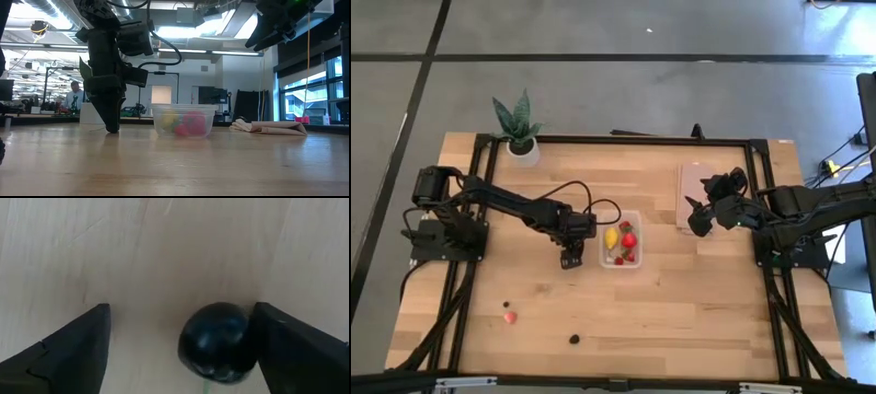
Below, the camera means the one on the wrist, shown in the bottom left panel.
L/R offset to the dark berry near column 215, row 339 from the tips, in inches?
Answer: Right by 0.4 inches
